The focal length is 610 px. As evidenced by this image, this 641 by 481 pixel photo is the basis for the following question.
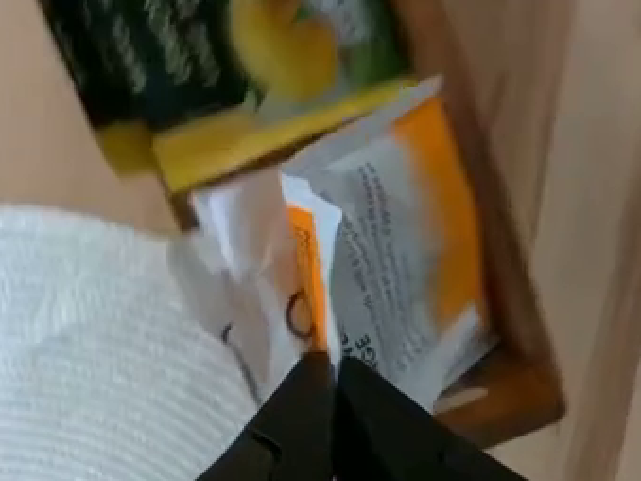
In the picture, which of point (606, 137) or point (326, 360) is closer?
point (326, 360)

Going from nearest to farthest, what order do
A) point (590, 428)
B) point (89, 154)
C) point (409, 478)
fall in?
point (409, 478)
point (89, 154)
point (590, 428)

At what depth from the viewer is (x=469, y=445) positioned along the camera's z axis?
7.2cm

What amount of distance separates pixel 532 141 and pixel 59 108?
5.95 inches

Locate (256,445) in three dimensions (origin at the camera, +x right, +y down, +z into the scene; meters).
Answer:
(-0.007, 0.024, 0.069)

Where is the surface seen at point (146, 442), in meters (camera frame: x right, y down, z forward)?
(-0.063, 0.072, 0.213)

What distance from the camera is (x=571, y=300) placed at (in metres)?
0.210

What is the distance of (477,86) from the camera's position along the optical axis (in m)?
0.198

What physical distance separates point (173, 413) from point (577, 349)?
5.62 inches

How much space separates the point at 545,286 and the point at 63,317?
0.164 meters

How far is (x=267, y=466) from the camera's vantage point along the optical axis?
2.53 inches

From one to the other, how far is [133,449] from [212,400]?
0.117 feet

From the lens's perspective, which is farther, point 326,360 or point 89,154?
point 89,154

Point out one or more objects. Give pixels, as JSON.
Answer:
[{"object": "orange-and-white sachet", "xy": [386, 286]}, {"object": "green-and-yellow sachet", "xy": [216, 31]}]

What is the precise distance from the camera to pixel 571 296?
21.0 centimetres

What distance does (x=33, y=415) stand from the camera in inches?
8.26

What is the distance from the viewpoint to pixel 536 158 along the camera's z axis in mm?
202

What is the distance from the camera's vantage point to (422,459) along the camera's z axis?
6.8 centimetres
